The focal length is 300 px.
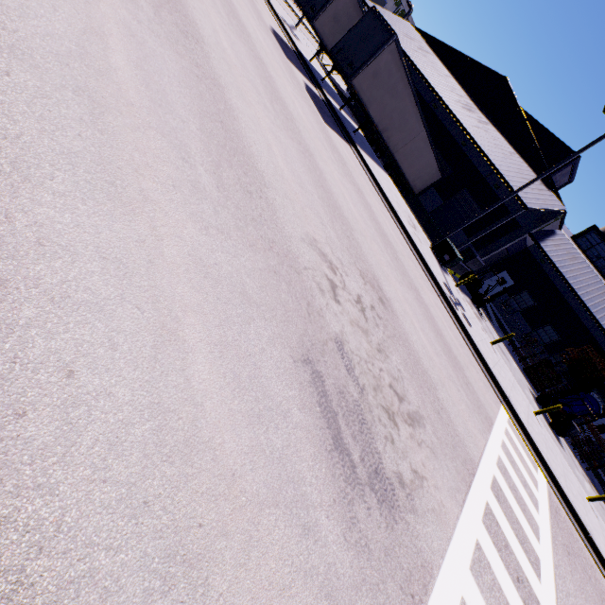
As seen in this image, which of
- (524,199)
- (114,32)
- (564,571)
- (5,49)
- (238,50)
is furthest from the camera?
(524,199)

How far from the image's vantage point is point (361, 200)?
12219 millimetres

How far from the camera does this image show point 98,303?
2.59 m

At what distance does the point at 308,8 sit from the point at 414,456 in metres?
23.0

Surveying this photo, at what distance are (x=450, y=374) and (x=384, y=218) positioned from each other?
7662 mm

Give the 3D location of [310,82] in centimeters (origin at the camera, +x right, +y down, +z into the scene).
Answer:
(49, -1340, 1844)

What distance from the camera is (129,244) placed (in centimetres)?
312

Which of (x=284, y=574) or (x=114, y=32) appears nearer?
(x=284, y=574)

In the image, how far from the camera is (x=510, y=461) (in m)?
9.15

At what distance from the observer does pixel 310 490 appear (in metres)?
3.22

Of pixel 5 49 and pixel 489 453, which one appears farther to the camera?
pixel 489 453

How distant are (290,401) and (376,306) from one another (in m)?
4.39

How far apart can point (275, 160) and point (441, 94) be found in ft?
73.4

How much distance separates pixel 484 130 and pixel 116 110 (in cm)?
2689

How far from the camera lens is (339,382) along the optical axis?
4.63m

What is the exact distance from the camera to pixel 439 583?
3.97 meters

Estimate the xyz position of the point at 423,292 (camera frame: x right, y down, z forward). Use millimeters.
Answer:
(4872, -398, 12133)

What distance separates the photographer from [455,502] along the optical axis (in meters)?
5.38

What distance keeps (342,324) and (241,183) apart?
10.5 feet

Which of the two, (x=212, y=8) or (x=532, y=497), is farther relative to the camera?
(x=212, y=8)

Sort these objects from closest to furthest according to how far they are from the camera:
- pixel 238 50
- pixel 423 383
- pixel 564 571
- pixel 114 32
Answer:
pixel 114 32 < pixel 423 383 < pixel 564 571 < pixel 238 50

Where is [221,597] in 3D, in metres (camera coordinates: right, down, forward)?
(-0.58, 2.13, 2.18)

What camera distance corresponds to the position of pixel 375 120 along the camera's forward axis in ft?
61.7
